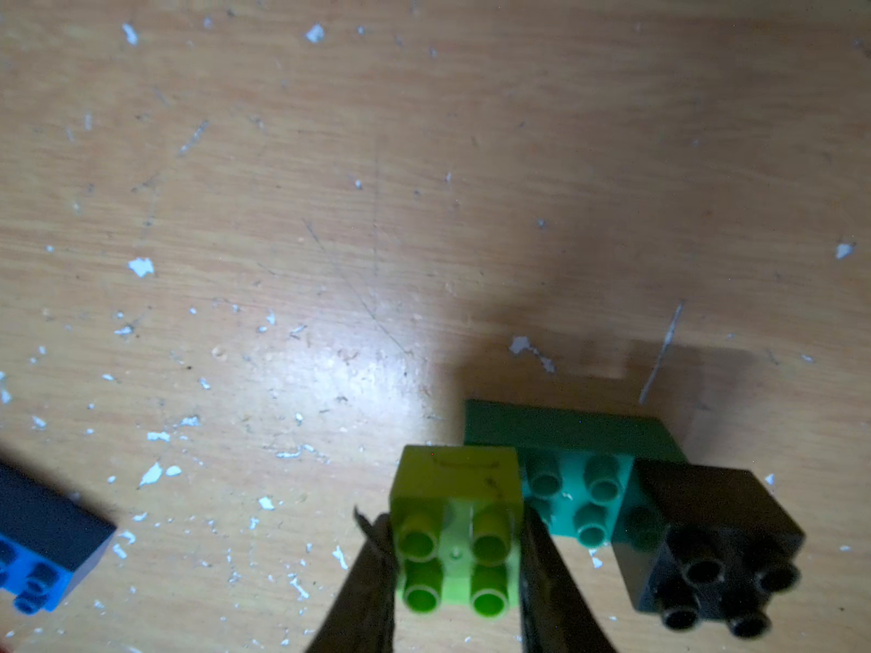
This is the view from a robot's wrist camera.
closer to TCP (the black square brick at (x=719, y=537)/the teal long brick at (x=575, y=485)): teal long brick
